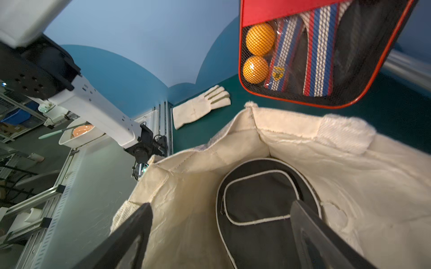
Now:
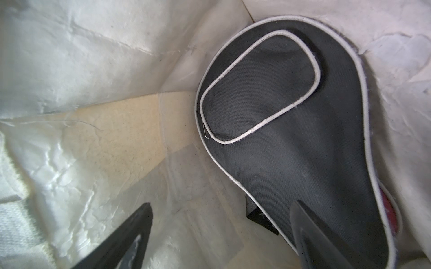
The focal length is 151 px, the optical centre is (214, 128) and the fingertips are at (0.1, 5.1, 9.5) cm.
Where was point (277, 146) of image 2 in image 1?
[268, 240]
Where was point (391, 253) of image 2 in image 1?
out of view
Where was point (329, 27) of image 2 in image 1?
[308, 183]
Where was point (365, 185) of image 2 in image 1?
out of view
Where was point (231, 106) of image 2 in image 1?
[245, 200]
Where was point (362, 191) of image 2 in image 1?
out of view
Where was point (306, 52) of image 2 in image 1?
[294, 190]
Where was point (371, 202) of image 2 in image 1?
out of view
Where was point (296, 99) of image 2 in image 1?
[285, 214]
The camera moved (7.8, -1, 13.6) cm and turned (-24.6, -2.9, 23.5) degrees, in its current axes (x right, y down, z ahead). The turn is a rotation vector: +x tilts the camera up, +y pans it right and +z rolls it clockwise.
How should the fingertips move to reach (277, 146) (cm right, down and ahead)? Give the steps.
Match in image 1: (268, 240)
Lens distortion: small, but non-square pixels can throw off triangulation
Depth by eye ~ 17.8 cm
Right of the camera ~ 7.4 cm
Down from the camera ~ 1.9 cm
From the fingertips = (right, down, depth) - fingertips = (7.4, 1.9, 17.8) - (0.1, 5.1, 9.5) = (7.3, -3.2, 8.3) cm
Between the fingers? no
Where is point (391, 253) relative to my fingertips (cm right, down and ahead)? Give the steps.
Match in image 1: out of view, so can't triangulate
Depth by eye ~ 13.3 cm
Right of the camera ~ 15.6 cm
Down from the camera ~ 10.3 cm
From the fingertips = (right, down, depth) - fingertips = (15.6, 10.3, 13.3) - (0.1, 5.1, 9.5) = (15.5, 5.2, 3.8) cm
Between the fingers? no
